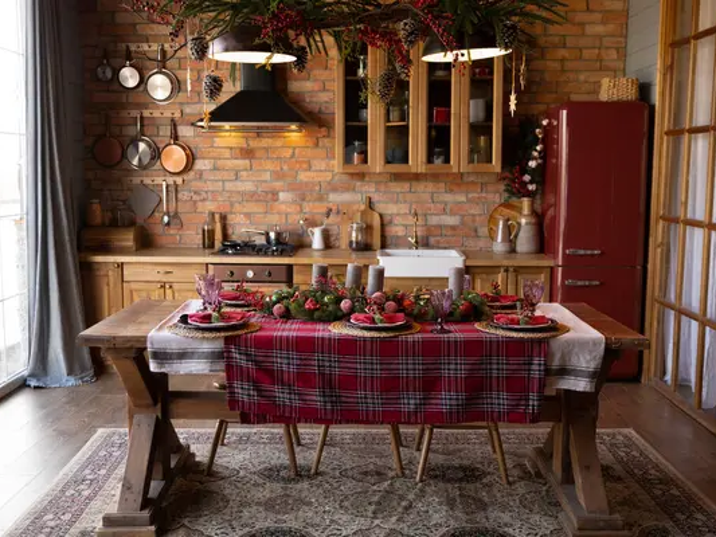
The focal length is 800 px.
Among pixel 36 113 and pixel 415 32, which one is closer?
pixel 415 32

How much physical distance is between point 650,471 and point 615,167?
2164mm

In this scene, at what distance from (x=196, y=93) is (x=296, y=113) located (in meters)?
0.91

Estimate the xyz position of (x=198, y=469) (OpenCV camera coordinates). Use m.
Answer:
(-0.76, 0.96, 3.80)

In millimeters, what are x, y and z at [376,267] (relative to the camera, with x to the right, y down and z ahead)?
(83, -3, 3545)

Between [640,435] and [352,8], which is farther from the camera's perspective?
[640,435]

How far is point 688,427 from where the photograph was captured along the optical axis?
175 inches

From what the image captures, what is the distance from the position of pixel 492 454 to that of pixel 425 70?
8.80 ft

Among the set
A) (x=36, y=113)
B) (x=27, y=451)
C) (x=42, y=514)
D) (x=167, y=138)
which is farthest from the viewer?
(x=167, y=138)

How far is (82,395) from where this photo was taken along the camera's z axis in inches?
196

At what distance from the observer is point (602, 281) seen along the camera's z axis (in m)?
5.30

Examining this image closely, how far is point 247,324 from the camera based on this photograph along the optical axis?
10.6 feet

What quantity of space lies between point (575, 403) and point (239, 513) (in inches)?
57.7

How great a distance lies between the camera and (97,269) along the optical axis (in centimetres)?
546

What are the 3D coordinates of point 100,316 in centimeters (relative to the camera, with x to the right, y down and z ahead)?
(-178, 33, 549)

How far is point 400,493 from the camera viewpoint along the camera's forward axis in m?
3.53

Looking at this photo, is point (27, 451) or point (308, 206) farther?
point (308, 206)

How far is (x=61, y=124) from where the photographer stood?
5133mm

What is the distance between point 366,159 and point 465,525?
299 centimetres

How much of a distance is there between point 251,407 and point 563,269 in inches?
111

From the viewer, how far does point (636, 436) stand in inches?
169

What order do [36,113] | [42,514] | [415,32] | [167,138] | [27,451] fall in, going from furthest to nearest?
[167,138] → [36,113] → [27,451] → [42,514] → [415,32]

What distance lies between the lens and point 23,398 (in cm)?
489
